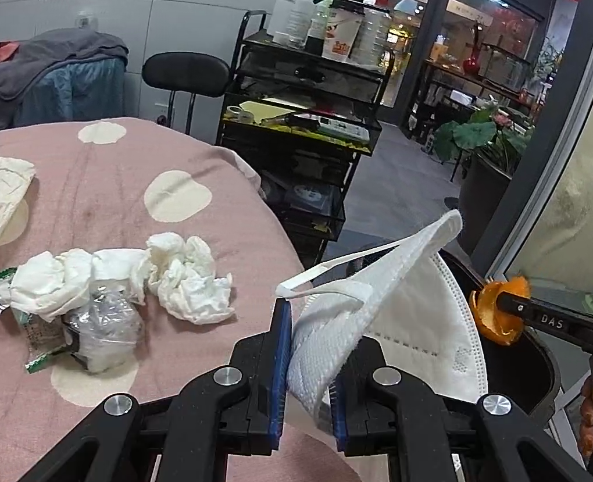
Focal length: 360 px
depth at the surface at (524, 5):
310.6 cm.
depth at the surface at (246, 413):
7.3 cm.
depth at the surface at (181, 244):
26.1 cm.
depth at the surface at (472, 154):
194.5 cm.
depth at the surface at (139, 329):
23.3 cm.
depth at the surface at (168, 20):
105.6 cm.
